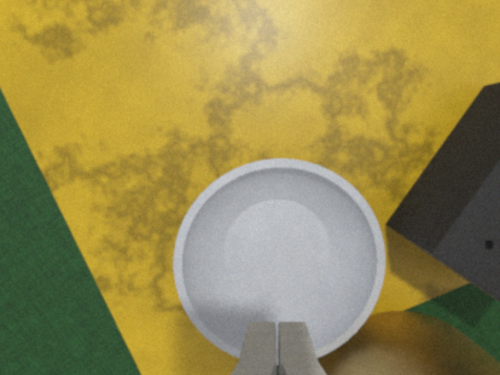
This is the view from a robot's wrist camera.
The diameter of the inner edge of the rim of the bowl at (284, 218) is 10 cm.
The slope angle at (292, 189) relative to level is 42 deg.
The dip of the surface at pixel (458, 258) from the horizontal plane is 0 deg.
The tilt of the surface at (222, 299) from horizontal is 44 deg.
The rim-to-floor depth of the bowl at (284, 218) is 3 cm.
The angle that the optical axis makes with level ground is 84 deg.
